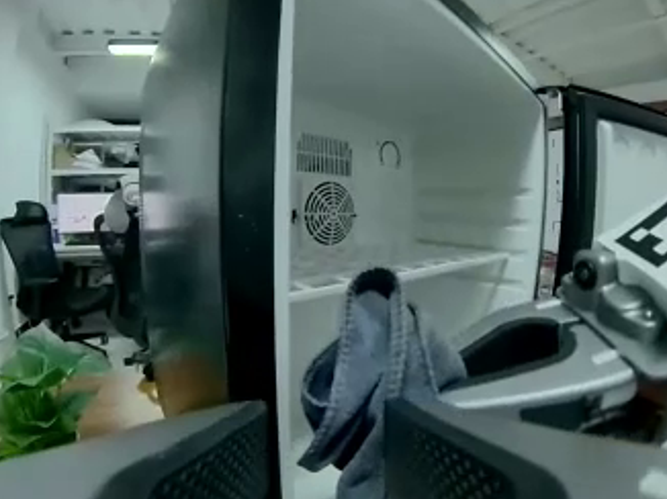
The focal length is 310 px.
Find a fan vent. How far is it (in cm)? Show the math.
Pixel: (326, 213)
Edge pixels: (329, 183), (329, 244)
Size in pixels = 244 - 183 = 61 px
True size ≈ 7.9 cm
Distance from the camera = focal length · true size / size in pixels = 310 · 7.9 / 61 = 40.1 cm
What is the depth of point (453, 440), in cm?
6.4
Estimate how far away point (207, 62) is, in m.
0.126
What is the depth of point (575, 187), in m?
0.310
